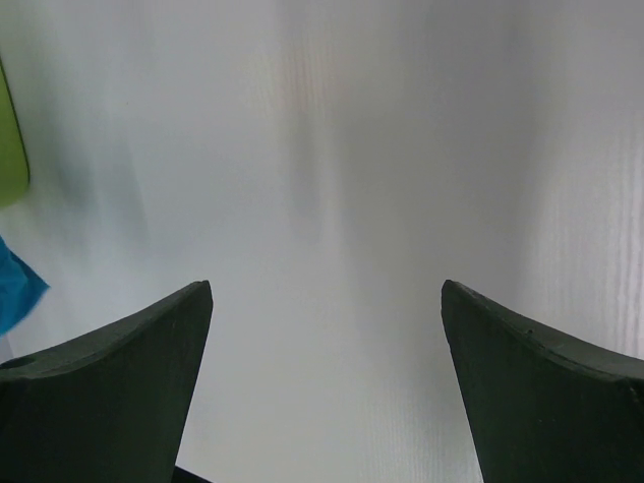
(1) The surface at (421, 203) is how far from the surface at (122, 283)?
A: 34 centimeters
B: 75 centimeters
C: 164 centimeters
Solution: A
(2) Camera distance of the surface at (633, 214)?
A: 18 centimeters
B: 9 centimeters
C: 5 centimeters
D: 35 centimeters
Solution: A
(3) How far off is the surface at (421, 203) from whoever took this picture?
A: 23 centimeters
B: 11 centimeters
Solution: A
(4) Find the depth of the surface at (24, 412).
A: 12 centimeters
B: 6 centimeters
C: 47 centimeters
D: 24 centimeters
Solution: B
